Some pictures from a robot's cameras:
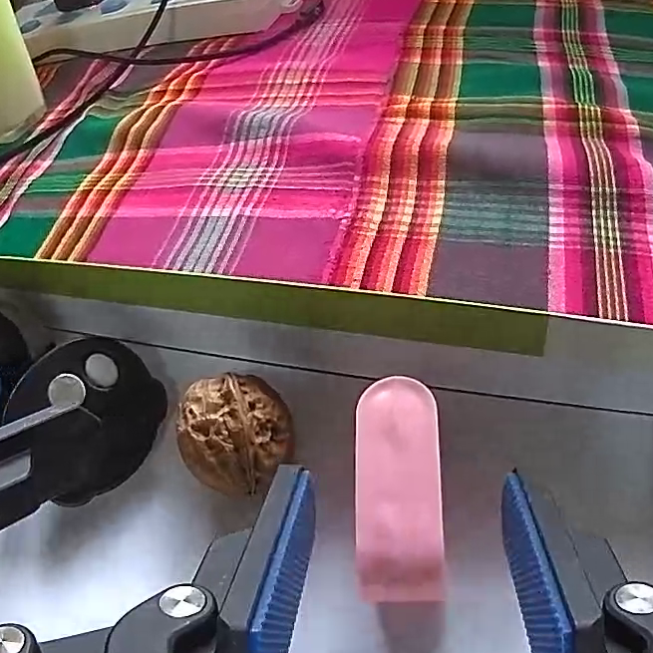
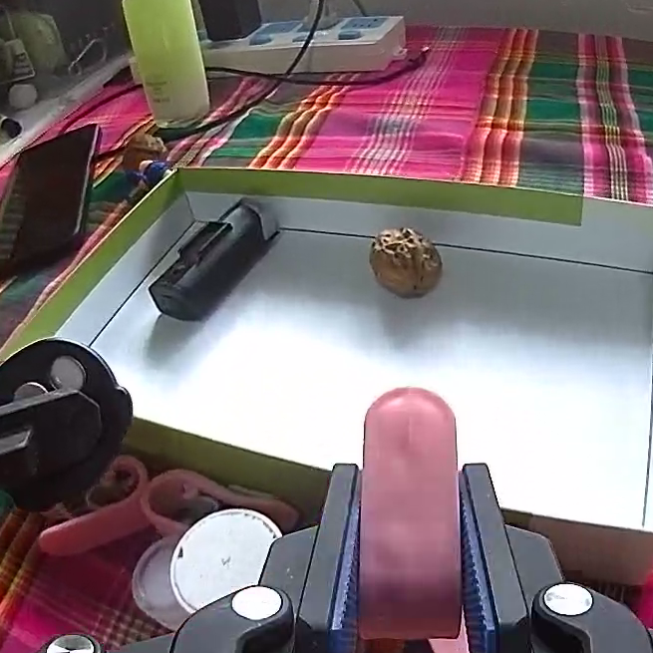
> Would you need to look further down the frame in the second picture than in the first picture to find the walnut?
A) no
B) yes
A
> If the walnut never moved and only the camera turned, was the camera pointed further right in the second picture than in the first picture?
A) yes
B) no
B
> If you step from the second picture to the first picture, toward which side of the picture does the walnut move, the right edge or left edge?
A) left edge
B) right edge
A
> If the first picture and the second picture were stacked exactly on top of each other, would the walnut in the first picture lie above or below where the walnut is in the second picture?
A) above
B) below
B
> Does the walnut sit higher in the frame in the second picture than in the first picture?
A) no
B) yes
B
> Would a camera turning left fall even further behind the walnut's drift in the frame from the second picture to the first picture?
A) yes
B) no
B
